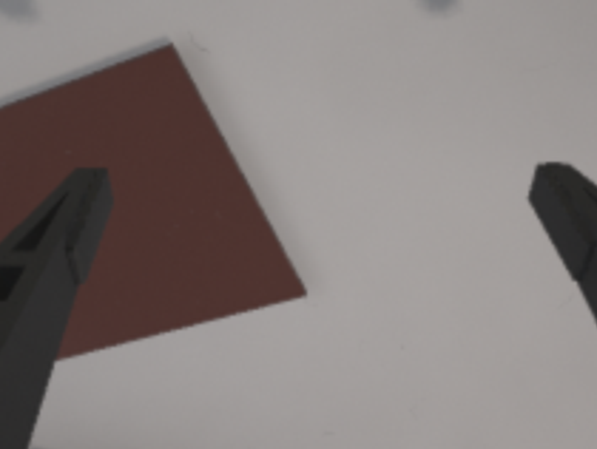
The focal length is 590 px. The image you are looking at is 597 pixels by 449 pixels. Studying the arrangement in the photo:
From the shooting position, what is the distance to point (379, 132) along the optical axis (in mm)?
149

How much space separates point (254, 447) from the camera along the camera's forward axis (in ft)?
0.834

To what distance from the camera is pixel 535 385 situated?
9.02 inches

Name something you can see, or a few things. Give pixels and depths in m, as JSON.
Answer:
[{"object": "tile", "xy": [166, 188], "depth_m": 0.156}]

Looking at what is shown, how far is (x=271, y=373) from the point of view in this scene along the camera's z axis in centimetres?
22.0
